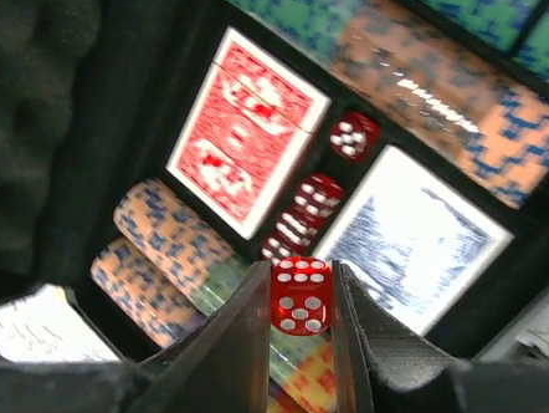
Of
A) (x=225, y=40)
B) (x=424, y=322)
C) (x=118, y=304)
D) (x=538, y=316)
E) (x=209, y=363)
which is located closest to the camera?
(x=209, y=363)

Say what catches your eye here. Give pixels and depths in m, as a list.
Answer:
- red die [302, 295]: 0.144 m

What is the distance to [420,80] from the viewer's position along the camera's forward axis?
0.18 m

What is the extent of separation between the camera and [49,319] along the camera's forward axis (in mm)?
426

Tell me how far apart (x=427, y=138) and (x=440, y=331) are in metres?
0.09

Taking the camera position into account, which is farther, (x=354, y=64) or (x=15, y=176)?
(x=15, y=176)

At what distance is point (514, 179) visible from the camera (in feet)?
0.57

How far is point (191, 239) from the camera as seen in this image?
27.0cm

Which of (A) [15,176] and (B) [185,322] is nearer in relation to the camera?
(A) [15,176]

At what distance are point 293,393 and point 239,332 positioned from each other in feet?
0.56

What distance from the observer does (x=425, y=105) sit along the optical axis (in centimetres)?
18.4

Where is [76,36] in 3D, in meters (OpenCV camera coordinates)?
(-0.093, -0.080, 0.236)

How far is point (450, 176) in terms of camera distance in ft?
0.67

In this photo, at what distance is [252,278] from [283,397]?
0.17m

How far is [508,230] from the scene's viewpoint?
195mm

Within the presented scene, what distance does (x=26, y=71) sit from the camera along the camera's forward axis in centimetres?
23.0

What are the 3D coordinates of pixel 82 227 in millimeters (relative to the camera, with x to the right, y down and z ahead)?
(-113, 12, 295)

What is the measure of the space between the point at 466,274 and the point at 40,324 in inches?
14.69
